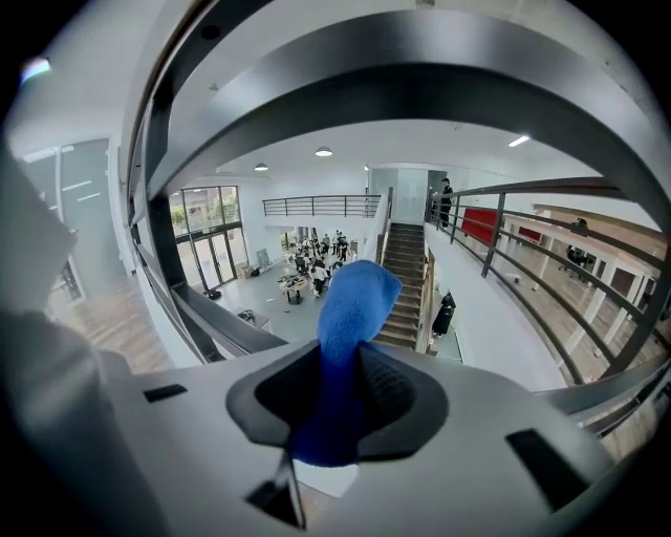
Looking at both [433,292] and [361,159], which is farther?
[361,159]

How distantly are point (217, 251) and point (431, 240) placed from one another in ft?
26.86

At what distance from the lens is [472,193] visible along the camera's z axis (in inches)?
64.26

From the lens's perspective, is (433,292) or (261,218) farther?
(261,218)

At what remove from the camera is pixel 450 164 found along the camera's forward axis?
405.5 centimetres

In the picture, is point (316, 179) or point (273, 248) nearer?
point (316, 179)

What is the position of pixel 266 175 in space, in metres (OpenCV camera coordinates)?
(-3.619, -4.427, 7.050)

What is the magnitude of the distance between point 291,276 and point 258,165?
4.64 meters

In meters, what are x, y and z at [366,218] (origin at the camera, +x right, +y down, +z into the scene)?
(1.105, -1.712, 5.963)

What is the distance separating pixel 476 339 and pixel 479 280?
605 mm

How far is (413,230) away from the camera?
5124mm

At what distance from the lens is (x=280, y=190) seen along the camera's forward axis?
7.18 meters

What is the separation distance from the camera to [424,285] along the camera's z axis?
3.92 meters

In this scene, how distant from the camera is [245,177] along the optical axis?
6.33 m

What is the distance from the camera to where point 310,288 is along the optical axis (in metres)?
6.41

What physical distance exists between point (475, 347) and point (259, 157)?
790.5 cm

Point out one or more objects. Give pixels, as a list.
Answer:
- cloth [353,308]

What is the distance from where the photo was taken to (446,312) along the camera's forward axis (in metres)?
3.87
